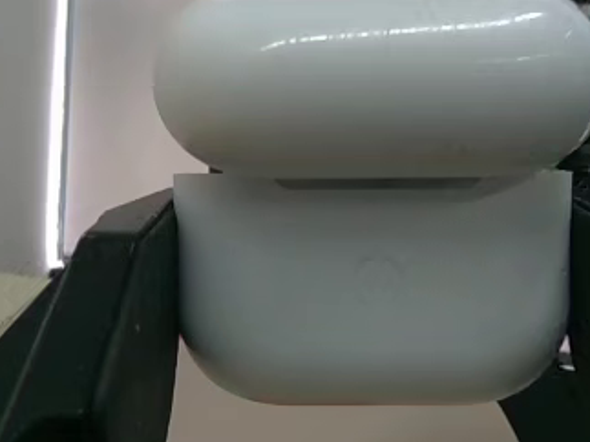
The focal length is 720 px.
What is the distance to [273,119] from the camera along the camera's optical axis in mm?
77

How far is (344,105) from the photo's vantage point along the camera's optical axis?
76 mm

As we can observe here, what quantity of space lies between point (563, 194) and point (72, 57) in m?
1.060

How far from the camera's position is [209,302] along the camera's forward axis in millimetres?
91

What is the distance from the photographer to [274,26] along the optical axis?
76 millimetres

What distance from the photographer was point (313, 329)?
0.295 feet

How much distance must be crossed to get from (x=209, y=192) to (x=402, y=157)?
2.5cm

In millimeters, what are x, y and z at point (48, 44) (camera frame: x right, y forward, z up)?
(-348, 999, 250)

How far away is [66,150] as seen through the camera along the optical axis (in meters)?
1.082

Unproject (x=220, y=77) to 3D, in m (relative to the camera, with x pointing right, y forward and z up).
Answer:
(-0.008, 0.075, 0.015)

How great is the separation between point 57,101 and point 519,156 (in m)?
1.025

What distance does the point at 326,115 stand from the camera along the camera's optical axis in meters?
0.077

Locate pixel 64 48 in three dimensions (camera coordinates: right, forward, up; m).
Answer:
(-0.330, 1.018, 0.250)

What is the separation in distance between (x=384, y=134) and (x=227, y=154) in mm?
18

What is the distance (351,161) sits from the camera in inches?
3.15

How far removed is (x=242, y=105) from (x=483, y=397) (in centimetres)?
4.8

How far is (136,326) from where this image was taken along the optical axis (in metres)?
0.073
